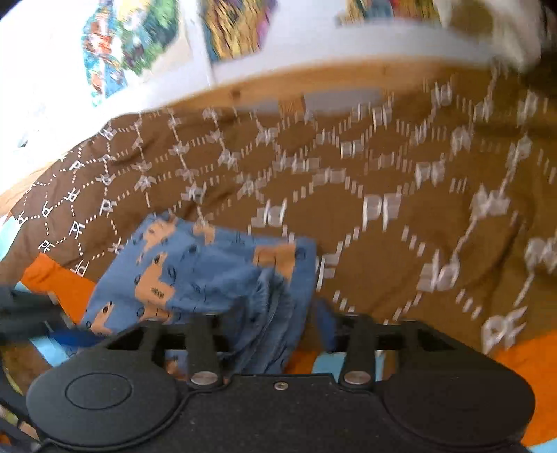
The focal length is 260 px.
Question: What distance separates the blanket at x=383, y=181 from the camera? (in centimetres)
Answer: 22.7

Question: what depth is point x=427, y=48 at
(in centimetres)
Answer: 32.8

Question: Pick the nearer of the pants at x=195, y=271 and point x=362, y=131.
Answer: pants at x=195, y=271

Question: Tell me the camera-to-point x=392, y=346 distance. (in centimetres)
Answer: 7.8

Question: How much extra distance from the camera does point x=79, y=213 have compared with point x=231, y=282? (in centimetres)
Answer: 14.1

